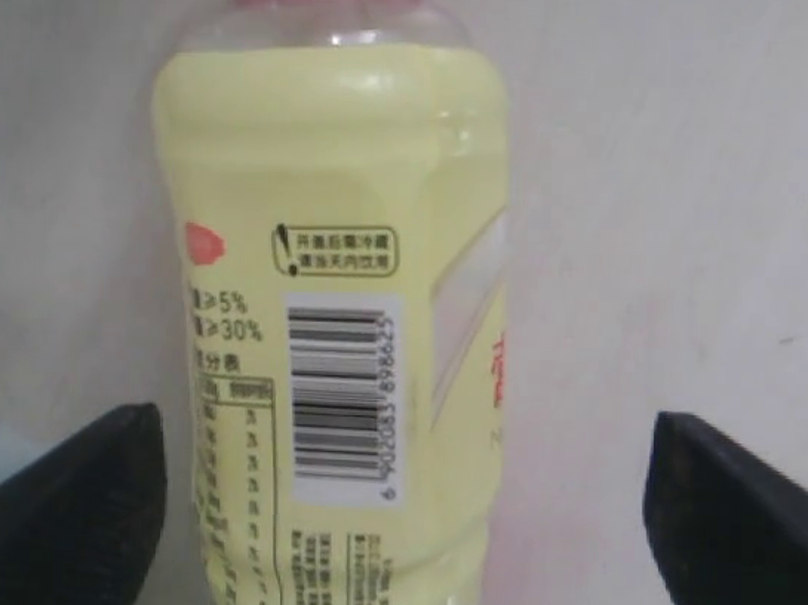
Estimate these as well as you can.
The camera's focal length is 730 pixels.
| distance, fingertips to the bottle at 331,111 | 0.058 meters |
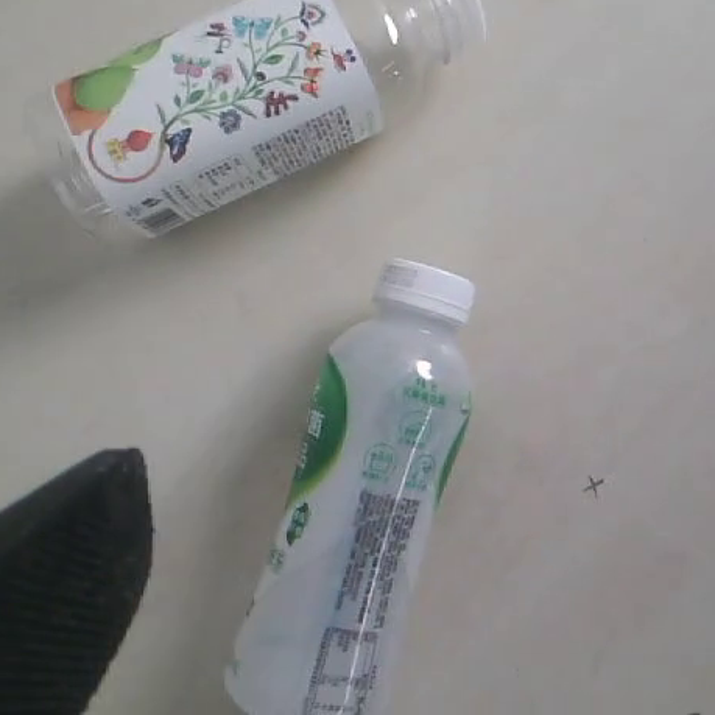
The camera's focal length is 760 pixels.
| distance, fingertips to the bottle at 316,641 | 0.182 meters |
